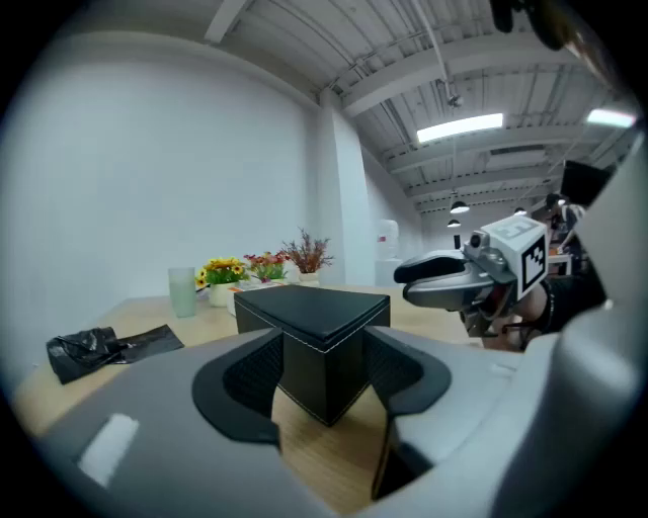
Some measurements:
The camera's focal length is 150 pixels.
Give me the depth of point (388, 252). (Unit: m)

1.66

depth from camera for point (427, 238)
(Unit: m)

3.88

Looking at this photo, is point (438, 283) farther from the camera than point (281, 195)? Write 1 for yes and 0 for no.

0

Tell me if point (296, 132) is farther away than point (368, 159). Write 1 for yes and 0 for no.

0

Report the point-to-point distance between point (438, 283) and point (388, 252). (Unit: m)

1.64

I'm wondering how far point (281, 195) is from point (427, 238). (Unit: m)

4.32

How far is point (296, 132) away from point (447, 238)? (Unit: m)

4.42

How far does point (447, 238) lie from the point of view of this shot? (Unit: m)

3.55

